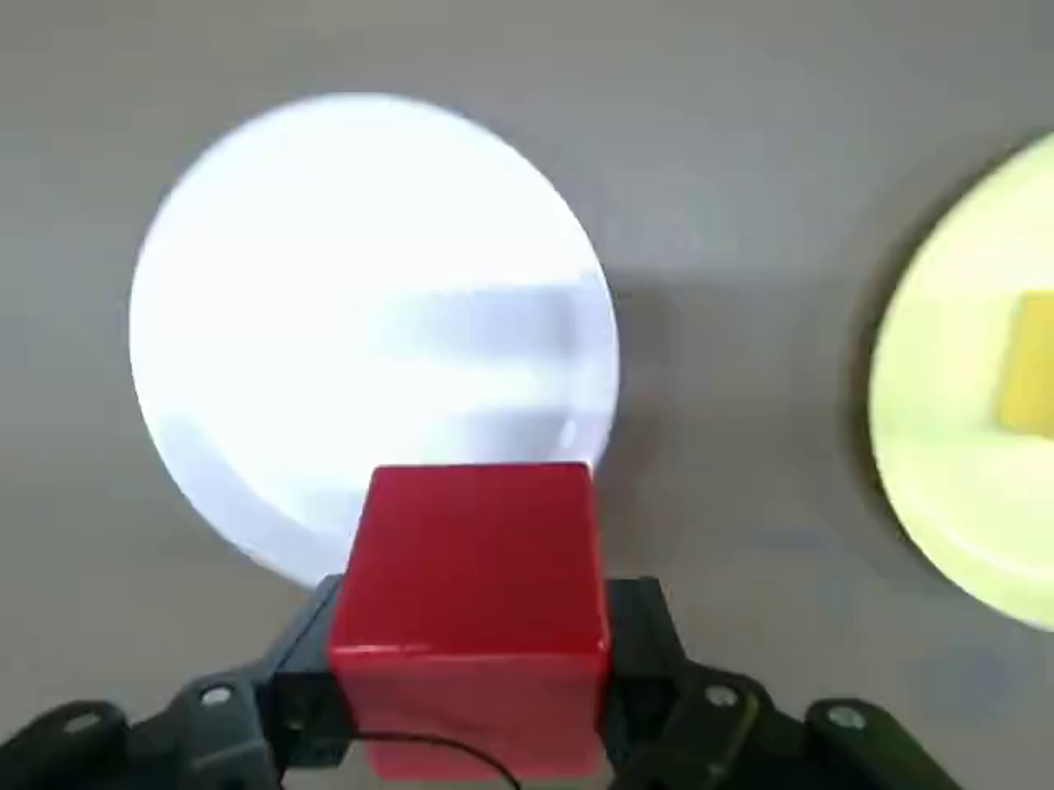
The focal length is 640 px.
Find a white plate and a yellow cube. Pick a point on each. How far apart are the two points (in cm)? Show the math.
White plate: at (368, 288), depth ≈ 24.2 cm
Yellow cube: at (1026, 394), depth ≈ 22.4 cm
Gap in the image plane ≈ 24.1 cm
Depth gap = 24.2 − 22.4 = 1.8 cm
Straight-line distance = √(gap in the image plane² + depth gap²) = √(24.1² + 1.8²) = 24.2 cm
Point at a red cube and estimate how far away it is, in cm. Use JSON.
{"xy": [470, 637], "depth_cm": 10.5}
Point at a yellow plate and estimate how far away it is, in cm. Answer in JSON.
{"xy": [967, 481], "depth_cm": 23.6}
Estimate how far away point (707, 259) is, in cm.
23.5
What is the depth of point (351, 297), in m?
0.24
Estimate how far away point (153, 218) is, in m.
0.25
